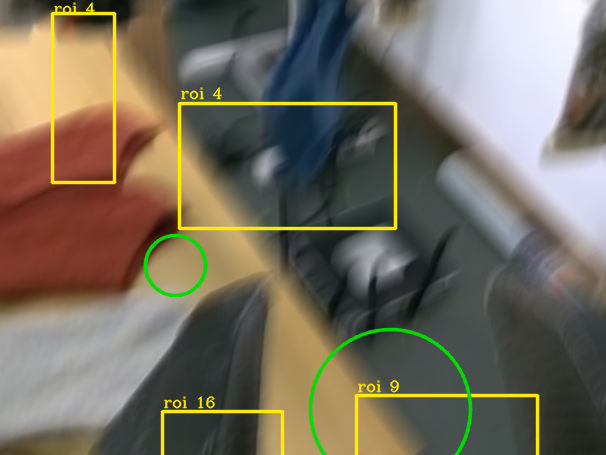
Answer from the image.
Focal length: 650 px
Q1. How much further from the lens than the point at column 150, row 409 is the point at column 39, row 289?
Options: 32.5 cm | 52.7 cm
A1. 32.5 cm

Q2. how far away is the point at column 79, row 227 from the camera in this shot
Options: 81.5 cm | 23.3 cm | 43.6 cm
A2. 43.6 cm

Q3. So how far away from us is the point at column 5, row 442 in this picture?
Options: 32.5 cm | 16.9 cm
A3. 32.5 cm

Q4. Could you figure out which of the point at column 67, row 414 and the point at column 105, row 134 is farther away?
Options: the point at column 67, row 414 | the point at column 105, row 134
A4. the point at column 105, row 134

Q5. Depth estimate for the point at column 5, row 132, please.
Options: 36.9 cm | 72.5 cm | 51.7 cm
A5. 51.7 cm

